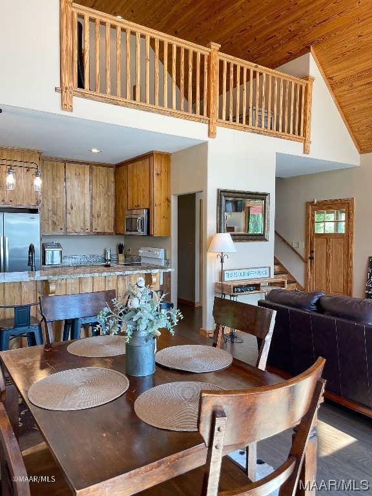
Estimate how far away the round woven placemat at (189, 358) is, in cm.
177.1
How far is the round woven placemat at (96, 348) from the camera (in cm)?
196.1
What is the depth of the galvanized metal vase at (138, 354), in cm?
156.2
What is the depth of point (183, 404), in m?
1.30
